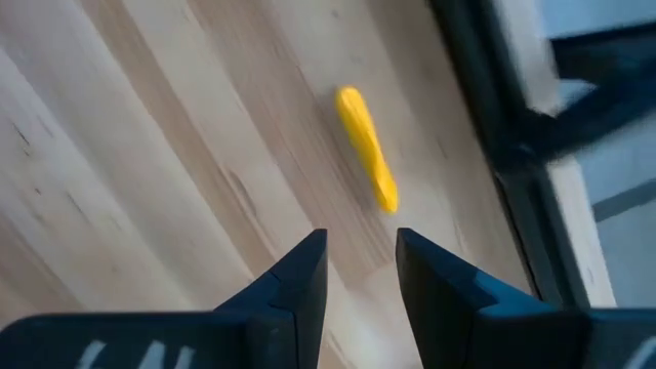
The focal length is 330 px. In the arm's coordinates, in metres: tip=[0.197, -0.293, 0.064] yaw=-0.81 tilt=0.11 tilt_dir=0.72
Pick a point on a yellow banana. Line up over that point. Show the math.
Yellow banana: at (366, 149)
Going straight down, the gripper lands at: (352, 184)
Error right in the picture ≈ 0.006 m
Error up in the picture ≈ 0.022 m
Picture right, in the arm's axes = (cos(yaw), sin(yaw)) = (cos(-0.81), sin(-0.81)) = (0.689, -0.724)
Picture up, in the arm's axes = (-sin(yaw), cos(yaw)) = (0.724, 0.689)
Move = error right × picture right + error up × picture up = 0.006 × (0.689, -0.724) + 0.022 × (0.724, 0.689) = (0.020, 0.011) m
New position = tip + move = (0.197, -0.293) + (0.020, 0.011) = (0.217, -0.282) m
Length of the move = √(0.020² + 0.011²) = 0.023 m
Lined up before the move (within 0.02 m)? 0.023 ≥ 0.02, so no
